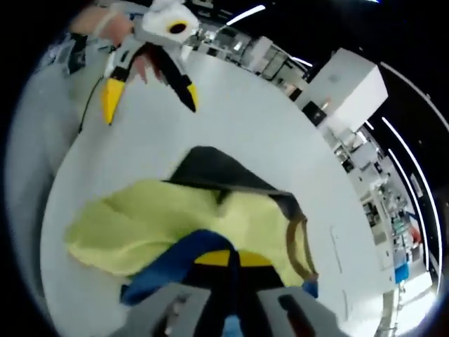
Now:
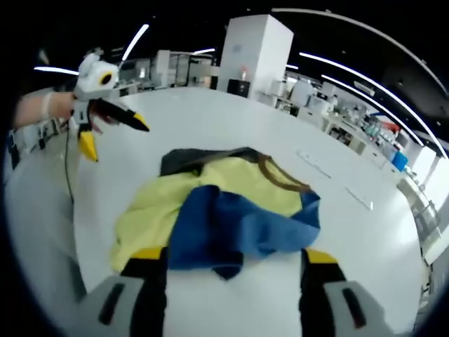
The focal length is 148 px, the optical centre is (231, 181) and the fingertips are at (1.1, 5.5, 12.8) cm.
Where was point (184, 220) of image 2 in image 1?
[161, 267]
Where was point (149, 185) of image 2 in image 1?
[150, 186]
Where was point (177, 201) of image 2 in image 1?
[169, 234]
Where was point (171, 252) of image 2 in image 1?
[125, 297]
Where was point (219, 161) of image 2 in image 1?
[252, 196]
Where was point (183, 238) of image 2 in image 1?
[146, 288]
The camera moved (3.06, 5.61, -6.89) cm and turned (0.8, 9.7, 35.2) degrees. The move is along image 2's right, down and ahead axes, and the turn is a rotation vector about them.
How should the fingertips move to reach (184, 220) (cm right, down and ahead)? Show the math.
In image 1: (161, 267)
Lens distortion: too large to triangulate
Depth by eye ~ 15.5 cm
Right of the camera ~ -5.3 cm
Down from the camera ~ 4.4 cm
Offset = (right, down, depth) - fingertips = (-5.3, 4.4, 15.5) - (1.1, 5.5, 12.8) = (-6.4, -1.1, 2.7) cm
Would closing now pinch that exact spot? no
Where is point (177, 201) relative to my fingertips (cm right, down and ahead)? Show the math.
In image 1: (169, 234)
Lens distortion: too large to triangulate
Depth by eye ~ 17.5 cm
Right of the camera ~ -6.9 cm
Down from the camera ~ 2.6 cm
Offset = (right, down, depth) - fingertips = (-6.9, 2.6, 17.5) - (1.1, 5.5, 12.8) = (-8.0, -2.9, 4.7) cm
Would closing now pinch that exact spot? no
